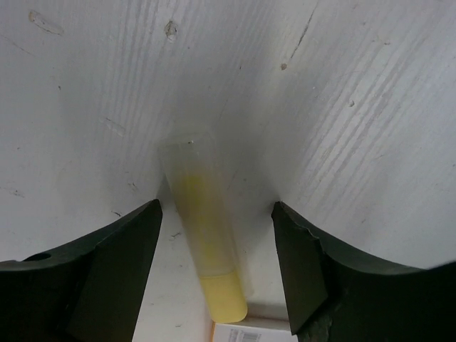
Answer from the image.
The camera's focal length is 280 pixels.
distance camera to the yellow highlighter	14 cm
